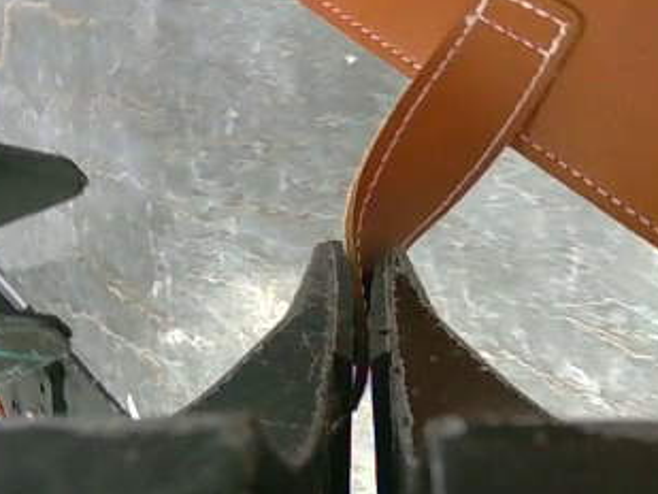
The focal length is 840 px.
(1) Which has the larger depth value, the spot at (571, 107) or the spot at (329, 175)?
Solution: the spot at (329, 175)
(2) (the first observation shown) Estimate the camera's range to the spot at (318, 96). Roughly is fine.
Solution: 10 inches
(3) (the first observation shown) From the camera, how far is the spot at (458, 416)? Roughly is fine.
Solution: 3 inches
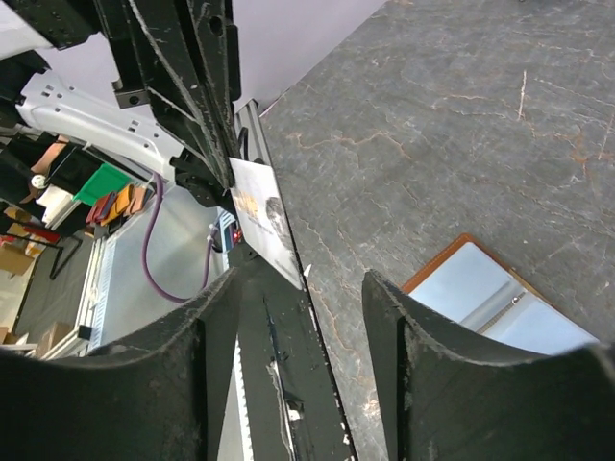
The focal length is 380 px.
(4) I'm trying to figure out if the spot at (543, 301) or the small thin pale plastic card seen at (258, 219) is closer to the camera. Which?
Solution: the small thin pale plastic card seen at (258, 219)
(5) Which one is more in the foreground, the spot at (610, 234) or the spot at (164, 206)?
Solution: the spot at (610, 234)
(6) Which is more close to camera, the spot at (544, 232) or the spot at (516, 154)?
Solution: the spot at (544, 232)
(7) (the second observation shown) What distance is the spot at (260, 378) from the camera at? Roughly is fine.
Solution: 17 inches
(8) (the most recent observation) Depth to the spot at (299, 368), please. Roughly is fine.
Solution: 16 inches
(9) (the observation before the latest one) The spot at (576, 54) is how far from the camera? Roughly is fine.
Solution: 6 inches
